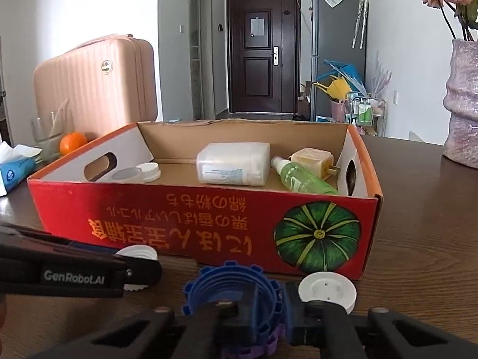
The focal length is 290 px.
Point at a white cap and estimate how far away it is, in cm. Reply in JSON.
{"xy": [329, 286], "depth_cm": 19.1}
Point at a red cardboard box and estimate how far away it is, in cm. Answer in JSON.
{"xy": [272, 227], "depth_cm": 19.4}
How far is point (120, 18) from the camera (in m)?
2.073
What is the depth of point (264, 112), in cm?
452.2
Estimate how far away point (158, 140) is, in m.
0.411
